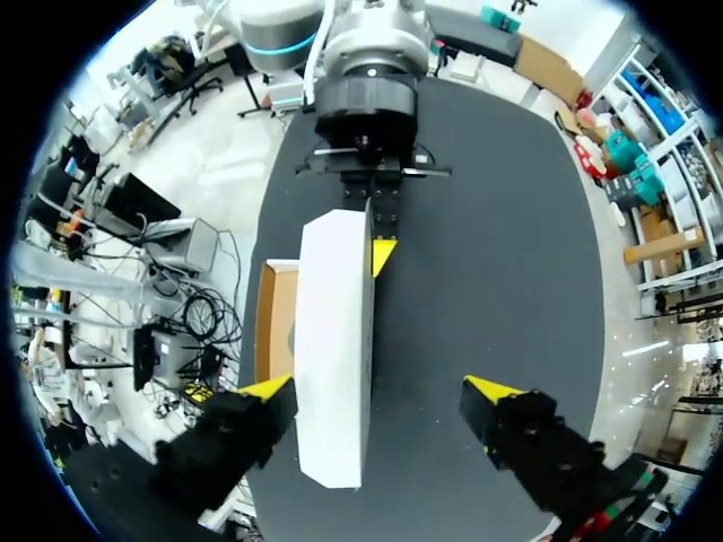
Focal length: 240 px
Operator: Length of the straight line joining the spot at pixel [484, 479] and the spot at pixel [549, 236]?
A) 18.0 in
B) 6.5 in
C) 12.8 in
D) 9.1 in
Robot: A
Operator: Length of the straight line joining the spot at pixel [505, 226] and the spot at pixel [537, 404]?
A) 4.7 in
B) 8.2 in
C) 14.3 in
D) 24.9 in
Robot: C
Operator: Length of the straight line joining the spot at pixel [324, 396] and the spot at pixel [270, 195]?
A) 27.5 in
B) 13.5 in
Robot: B
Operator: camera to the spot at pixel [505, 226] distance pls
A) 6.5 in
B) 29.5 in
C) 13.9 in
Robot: C
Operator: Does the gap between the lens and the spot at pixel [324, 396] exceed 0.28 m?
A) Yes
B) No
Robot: B
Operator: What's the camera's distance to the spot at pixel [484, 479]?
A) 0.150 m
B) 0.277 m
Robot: B
